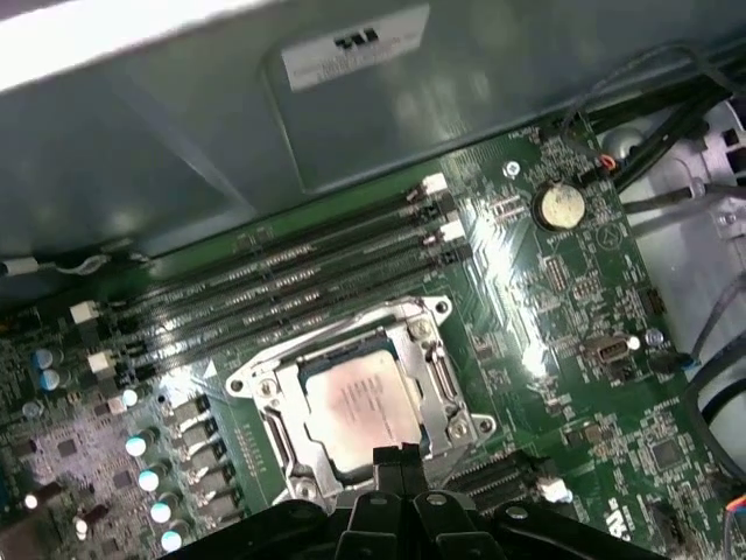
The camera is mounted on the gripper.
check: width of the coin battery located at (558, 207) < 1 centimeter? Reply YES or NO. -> NO
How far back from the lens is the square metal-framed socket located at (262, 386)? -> 19.3 centimeters
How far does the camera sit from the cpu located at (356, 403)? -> 19.2 centimeters
